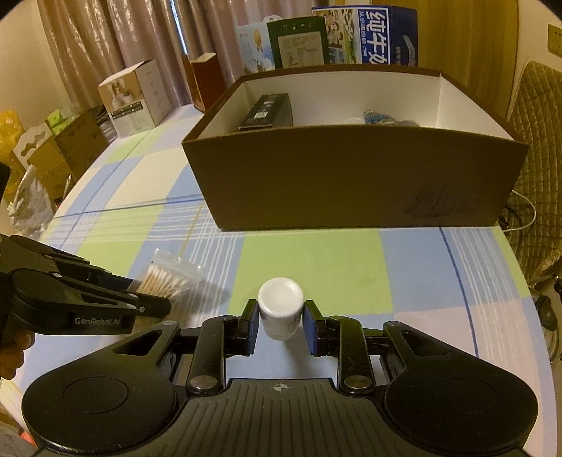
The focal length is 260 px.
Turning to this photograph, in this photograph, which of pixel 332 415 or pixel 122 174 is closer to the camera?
pixel 332 415

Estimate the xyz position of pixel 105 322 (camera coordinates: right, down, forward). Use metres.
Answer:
(-0.102, 0.046, 0.124)

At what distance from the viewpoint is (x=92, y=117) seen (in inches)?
41.85

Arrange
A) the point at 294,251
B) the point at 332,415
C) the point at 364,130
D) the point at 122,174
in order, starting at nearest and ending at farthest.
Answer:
the point at 332,415 < the point at 364,130 < the point at 294,251 < the point at 122,174

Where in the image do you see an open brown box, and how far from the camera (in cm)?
(351,183), 23.1 cm

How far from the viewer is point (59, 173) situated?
0.89 meters

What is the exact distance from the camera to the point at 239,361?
0.20 meters

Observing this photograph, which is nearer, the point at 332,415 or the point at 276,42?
the point at 332,415

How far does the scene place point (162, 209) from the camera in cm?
35.9

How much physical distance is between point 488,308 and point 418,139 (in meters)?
0.17

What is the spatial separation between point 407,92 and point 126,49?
161.3 centimetres

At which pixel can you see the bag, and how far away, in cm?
(172, 278), 22.1 cm

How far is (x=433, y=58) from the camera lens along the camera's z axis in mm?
488

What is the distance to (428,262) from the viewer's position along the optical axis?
23.2 centimetres

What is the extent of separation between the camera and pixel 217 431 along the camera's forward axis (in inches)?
1.63

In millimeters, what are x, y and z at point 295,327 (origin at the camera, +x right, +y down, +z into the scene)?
(9, 47, 144)

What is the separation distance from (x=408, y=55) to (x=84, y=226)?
0.71 meters

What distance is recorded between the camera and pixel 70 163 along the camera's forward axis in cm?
90.5

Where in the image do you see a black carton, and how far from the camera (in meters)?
(269, 111), 0.326 meters

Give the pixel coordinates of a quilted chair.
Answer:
[537, 169]

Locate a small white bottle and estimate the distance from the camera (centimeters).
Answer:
[281, 306], 13.3 centimeters

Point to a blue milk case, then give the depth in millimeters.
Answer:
(379,35), 372 millimeters

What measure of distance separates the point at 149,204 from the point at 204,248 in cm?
16.0
